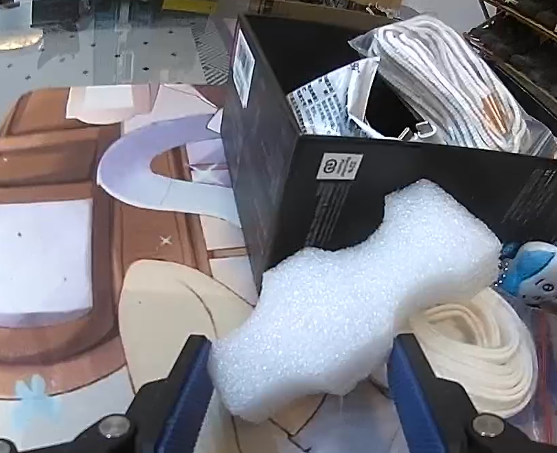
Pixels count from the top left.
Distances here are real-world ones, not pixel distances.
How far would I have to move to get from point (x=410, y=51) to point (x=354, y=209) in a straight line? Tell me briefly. Roughly 9.9 centimeters.
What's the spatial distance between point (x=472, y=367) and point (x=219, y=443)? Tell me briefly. That's roughly 9.1 centimeters.
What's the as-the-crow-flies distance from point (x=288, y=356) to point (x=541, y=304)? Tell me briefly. 14.6 centimeters
